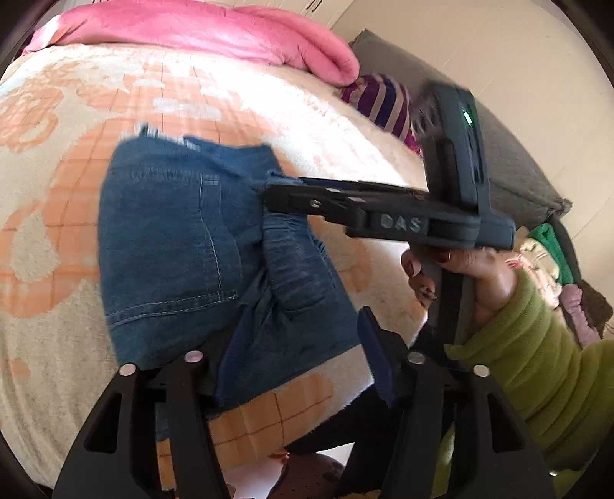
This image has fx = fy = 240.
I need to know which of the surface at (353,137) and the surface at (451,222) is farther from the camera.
The surface at (353,137)
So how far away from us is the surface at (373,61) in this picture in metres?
1.384 m
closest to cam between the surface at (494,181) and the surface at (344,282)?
The surface at (344,282)
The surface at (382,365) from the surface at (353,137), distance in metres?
0.536 m
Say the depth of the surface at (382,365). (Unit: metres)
0.078 m
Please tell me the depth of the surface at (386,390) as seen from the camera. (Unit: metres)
0.068 m
